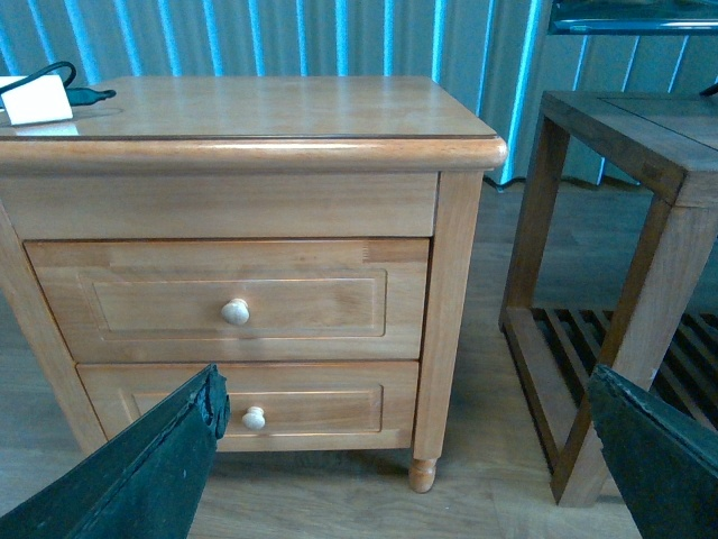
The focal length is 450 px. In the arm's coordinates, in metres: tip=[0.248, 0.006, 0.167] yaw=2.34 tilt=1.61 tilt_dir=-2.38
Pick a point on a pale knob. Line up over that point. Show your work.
Pale knob: at (236, 313)
Where the gripper would land: below the image
Offset right in the image ~ -0.128 m
Offset up in the image ~ 0.279 m
Image right, in the arm's axes = (cos(yaw), sin(yaw)) = (cos(2.34), sin(2.34)) = (-0.696, 0.718)
Image up, in the arm's axes = (-sin(yaw), cos(yaw)) = (-0.718, -0.696)
Move = offset right * image right + offset up * image up = -0.128 * (-0.696, 0.718) + 0.279 * (-0.718, -0.696) = (-0.111, -0.286) m
Goal = tip + move = (0.248, 0.006) + (-0.111, -0.286) = (0.137, -0.280) m
Distance to move = sqrt((-0.111)**2 + (-0.286)**2) = 0.307 m
Lined up to begin with (within 0.02 m)? 0.307 >= 0.02, so no
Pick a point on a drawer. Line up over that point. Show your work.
Drawer: at (132, 302)
Where the gripper would land: below the image
Offset right in the image ~ -0.234 m
Offset up in the image ~ 0.296 m
Image right, in the arm's axes = (cos(yaw), sin(yaw)) = (cos(2.34), sin(2.34)) = (-0.696, 0.718)
Image up, in the arm's axes = (-sin(yaw), cos(yaw)) = (-0.718, -0.696)
Move = offset right * image right + offset up * image up = -0.234 * (-0.696, 0.718) + 0.296 * (-0.718, -0.696) = (-0.050, -0.374) m
Goal = tip + move = (0.248, 0.006) + (-0.050, -0.374) = (0.198, -0.368) m
Distance to move = sqrt((-0.050)**2 + (-0.374)**2) = 0.377 m
Lined up to begin with (within 0.02 m)? 0.377 >= 0.02, so no
